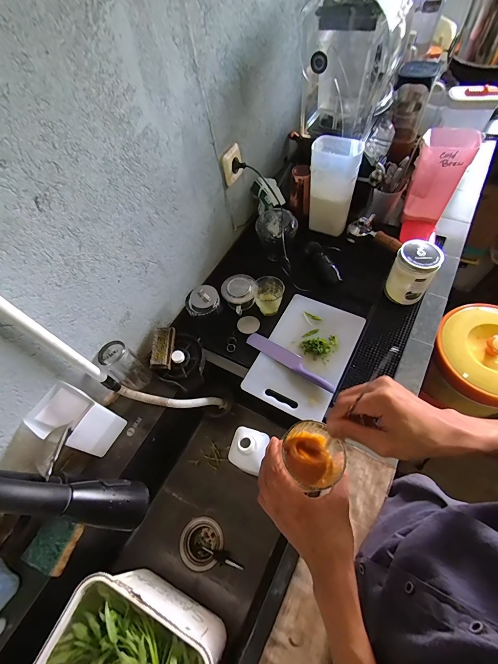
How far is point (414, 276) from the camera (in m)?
0.673
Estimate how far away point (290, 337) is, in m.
0.705
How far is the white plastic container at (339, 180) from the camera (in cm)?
83.5
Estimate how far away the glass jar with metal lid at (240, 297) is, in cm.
78.3
